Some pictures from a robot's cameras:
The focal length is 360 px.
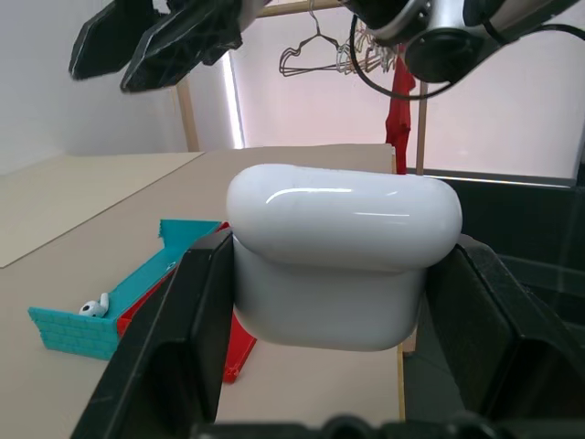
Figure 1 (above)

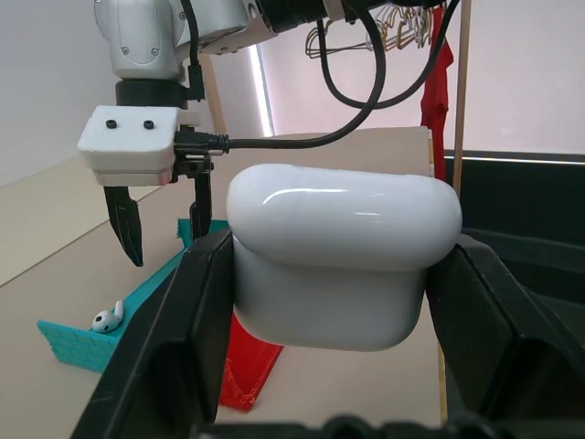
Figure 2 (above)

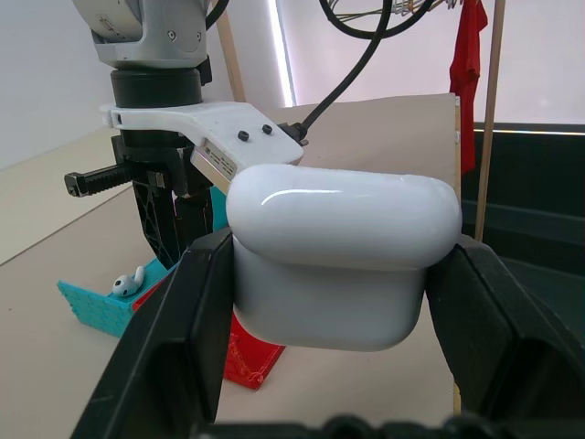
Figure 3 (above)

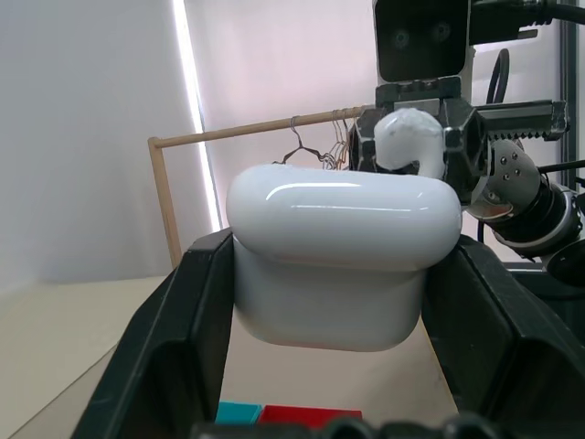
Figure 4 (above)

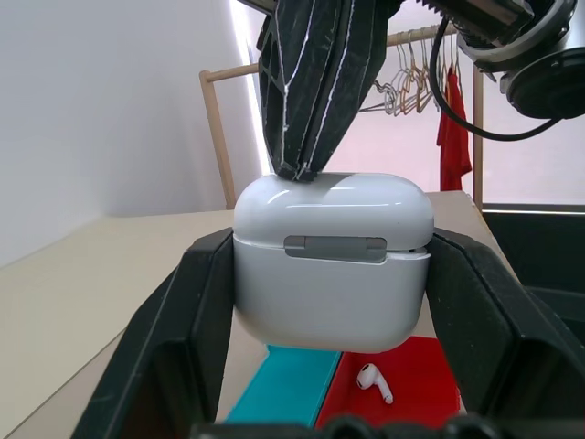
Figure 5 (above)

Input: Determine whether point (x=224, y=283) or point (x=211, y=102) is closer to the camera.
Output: point (x=224, y=283)
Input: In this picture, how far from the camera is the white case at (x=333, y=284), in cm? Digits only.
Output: 8.6
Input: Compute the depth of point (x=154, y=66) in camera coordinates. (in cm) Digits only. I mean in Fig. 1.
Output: 16.4
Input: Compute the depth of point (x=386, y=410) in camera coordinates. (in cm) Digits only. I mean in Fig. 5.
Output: 23.4
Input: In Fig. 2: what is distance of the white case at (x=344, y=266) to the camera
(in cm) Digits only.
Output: 8.0
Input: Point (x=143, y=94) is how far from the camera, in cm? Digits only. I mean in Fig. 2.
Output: 24.2
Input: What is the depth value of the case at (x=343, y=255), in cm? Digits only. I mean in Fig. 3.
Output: 7.6
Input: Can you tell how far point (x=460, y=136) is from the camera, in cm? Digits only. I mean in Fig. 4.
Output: 11.7
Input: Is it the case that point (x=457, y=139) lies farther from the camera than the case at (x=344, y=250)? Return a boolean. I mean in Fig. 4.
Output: True
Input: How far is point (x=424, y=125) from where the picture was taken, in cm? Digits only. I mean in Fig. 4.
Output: 10.8
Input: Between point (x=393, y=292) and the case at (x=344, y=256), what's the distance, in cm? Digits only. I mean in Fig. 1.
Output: 2.0
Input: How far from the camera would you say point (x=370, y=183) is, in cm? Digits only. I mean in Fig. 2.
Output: 7.7
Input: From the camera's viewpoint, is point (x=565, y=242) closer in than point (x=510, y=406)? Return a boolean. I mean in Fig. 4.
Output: False
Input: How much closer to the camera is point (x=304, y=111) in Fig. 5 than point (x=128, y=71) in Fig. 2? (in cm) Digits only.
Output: 15.0
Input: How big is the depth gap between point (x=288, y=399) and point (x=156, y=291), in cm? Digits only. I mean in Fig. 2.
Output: 11.4
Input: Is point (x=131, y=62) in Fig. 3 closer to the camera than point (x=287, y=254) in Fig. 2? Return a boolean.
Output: False
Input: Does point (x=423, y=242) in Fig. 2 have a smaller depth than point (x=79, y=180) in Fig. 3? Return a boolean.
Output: True
